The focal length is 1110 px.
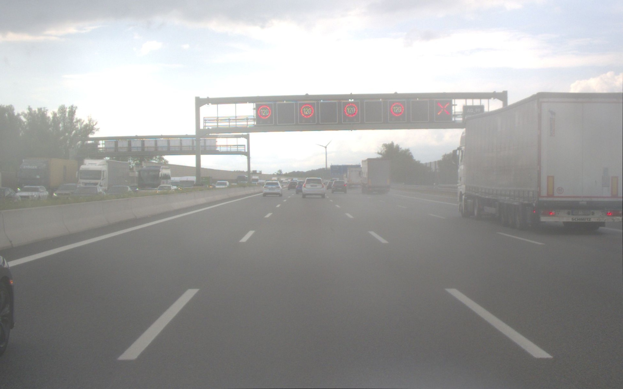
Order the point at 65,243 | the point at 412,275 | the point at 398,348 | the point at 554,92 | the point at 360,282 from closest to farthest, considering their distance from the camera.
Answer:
1. the point at 398,348
2. the point at 360,282
3. the point at 412,275
4. the point at 65,243
5. the point at 554,92

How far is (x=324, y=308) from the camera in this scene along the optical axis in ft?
43.1

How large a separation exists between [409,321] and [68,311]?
3.97m

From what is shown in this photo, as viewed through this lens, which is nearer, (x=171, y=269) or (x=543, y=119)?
(x=171, y=269)

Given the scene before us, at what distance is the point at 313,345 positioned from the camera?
1023 centimetres

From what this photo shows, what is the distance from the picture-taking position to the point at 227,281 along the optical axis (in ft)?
54.6

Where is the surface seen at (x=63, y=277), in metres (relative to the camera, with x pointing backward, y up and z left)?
(-17.07, -1.33, 3.77)

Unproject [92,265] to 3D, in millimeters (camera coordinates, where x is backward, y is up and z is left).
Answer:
(-19395, -1304, 3779)

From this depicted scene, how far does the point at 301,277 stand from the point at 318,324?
5.59 meters

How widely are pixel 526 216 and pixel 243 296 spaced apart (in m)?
21.4

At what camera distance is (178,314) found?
12.5 m

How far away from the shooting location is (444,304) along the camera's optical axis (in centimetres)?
1372

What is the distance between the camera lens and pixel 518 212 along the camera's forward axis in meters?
35.9

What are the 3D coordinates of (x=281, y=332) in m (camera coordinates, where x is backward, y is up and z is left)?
(-11.16, -1.42, 0.28)

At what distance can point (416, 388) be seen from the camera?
27.1 feet

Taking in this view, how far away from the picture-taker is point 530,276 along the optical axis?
17.9 m

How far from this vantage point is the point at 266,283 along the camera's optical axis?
53.4 feet

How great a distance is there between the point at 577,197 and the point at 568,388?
22.6 metres

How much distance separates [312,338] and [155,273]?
7.83 metres

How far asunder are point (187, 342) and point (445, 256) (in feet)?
41.9

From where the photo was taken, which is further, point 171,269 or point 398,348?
point 171,269

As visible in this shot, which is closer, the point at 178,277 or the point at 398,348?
the point at 398,348

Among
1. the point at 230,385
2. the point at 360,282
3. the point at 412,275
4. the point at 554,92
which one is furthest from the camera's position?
the point at 554,92
